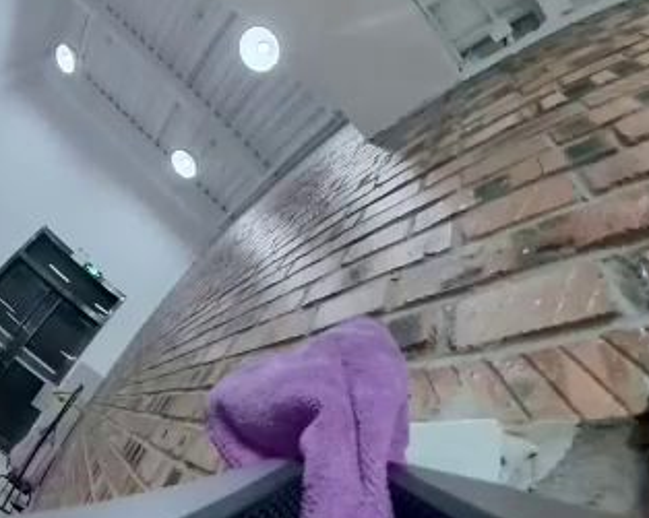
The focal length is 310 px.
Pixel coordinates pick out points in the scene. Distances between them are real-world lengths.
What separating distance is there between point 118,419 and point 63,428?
7.998 feet

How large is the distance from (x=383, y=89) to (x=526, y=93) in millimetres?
661

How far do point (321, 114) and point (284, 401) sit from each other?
4.32 m

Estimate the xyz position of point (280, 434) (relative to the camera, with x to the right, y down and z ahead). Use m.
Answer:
(-0.017, 0.064, 0.103)

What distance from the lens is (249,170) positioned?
188.45 inches

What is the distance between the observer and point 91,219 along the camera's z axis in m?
4.01

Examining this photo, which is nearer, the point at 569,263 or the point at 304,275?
the point at 569,263

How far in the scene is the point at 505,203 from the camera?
0.932 ft

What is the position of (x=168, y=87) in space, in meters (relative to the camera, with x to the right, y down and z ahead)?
(-2.326, -2.621, 4.276)

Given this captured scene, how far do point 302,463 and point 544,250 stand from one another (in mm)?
221

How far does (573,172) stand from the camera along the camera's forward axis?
0.24 m

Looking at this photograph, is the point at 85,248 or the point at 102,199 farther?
the point at 102,199

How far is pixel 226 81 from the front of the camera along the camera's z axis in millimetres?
4048

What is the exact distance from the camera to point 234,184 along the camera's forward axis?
16.473 feet

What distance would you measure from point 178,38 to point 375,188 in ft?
15.94

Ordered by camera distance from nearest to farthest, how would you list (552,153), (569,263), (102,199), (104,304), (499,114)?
(569,263) → (552,153) → (499,114) → (104,304) → (102,199)

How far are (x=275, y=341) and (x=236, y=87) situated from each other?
14.919ft

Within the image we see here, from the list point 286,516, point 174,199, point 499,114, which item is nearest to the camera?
point 286,516

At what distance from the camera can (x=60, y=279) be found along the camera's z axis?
11.315 ft

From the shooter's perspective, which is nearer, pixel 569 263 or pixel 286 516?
pixel 286 516

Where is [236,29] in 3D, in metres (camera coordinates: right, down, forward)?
(-1.121, -2.940, 3.571)

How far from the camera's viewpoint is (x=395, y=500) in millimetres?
80

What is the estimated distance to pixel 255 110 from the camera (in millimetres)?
4198
